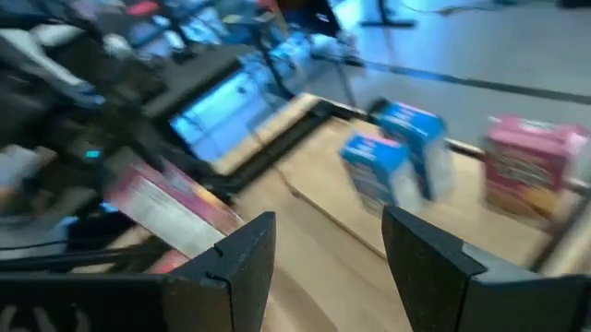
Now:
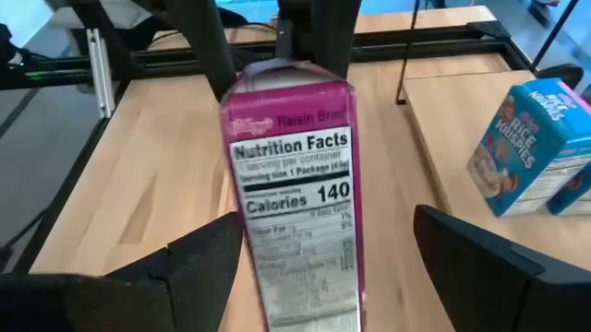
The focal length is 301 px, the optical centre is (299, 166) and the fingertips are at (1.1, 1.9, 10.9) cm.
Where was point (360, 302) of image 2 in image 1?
out of view
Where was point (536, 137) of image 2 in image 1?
[374, 174]
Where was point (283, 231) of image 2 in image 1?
out of view
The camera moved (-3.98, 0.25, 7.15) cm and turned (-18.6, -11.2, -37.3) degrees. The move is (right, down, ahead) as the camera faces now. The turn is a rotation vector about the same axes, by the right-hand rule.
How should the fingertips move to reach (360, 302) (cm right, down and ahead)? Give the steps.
In image 1: out of view, so can't triangulate
Depth by eye ≈ 11.6 cm
Right of the camera = (x − centre x) × depth / focal length = (360 − 299) × 11.6 / 301 = 2.4 cm
Down from the camera = (y − centre y) × depth / focal length = (302 − 166) × 11.6 / 301 = 5.2 cm
Offset = (right, down, depth) − fingertips = (2.4, 5.2, 11.6) − (1.1, 1.9, 10.9) = (1.3, 3.3, 0.7) cm
If I closed now, would that point be between the fingertips? no
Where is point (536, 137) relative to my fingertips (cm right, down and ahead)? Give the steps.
In image 1: (374, 174)
Lens distortion: small
With the camera's turn undone = (374, 174) rotated by (18.6, 11.2, 37.3) degrees = (448, 147)
Shift in x = 448 − 536 = -88 px
Pixels from centre = 448 − 299 = 149 px
Depth = (focal length × move right − pixels from centre × move ahead) / shift = (301 × (-3.98) − 149 × 7.15) / (-88) = (-1197.98 − 1065.35) / (-88) = -2263.33 / (-88) = 25.7 cm
Right of the camera ≈ 20.4 cm
Down from the camera ≈ -2.5 cm
Offset = (right, down, depth) − fingertips = (20.4, -2.5, 25.7) − (1.1, 1.9, 10.9) = (19.3, -4.4, 14.8) cm
If I closed now, would that point be between the fingertips? no
